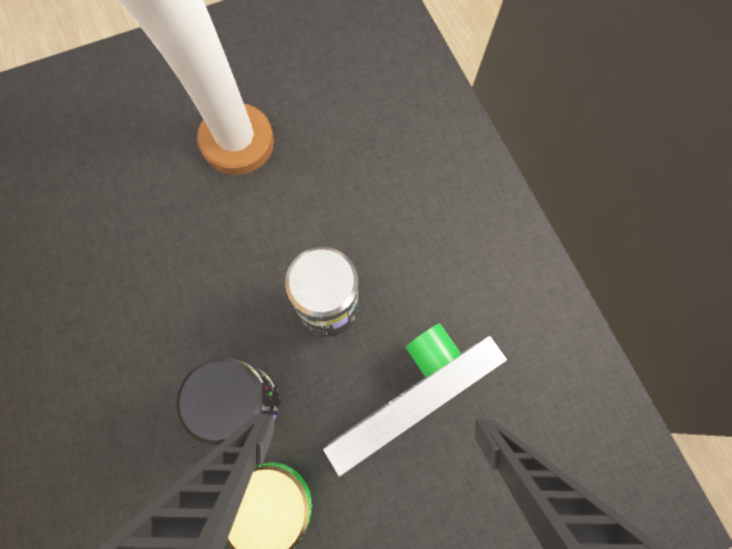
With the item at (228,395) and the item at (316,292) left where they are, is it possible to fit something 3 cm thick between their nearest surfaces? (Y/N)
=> Y
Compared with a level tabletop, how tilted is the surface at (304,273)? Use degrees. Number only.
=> 0
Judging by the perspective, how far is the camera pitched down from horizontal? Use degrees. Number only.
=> 74
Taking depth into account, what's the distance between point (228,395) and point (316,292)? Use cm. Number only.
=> 12
